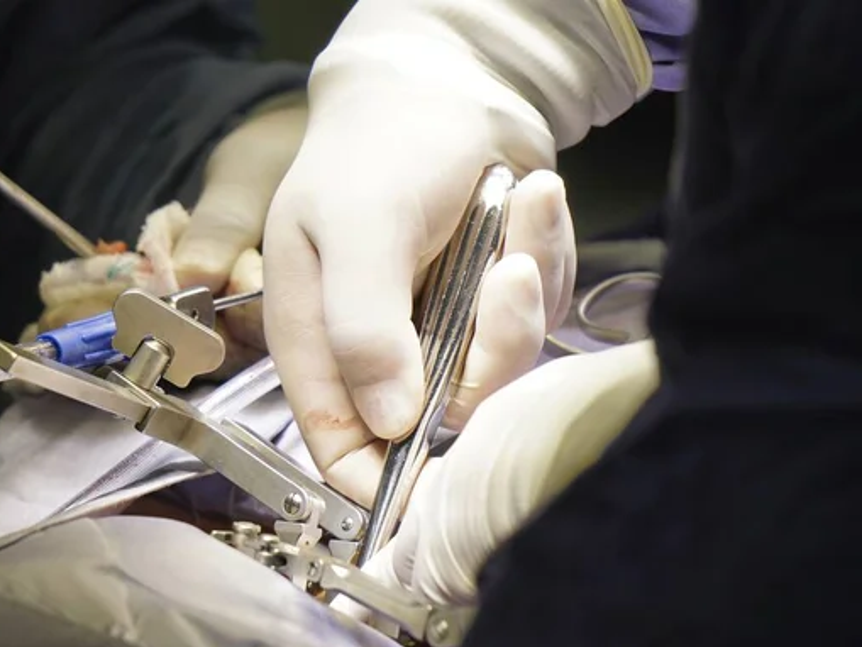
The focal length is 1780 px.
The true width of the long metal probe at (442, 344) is 14 mm.
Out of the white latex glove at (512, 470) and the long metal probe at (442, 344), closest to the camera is the white latex glove.
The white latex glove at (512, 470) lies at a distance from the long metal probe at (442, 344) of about 126 mm.
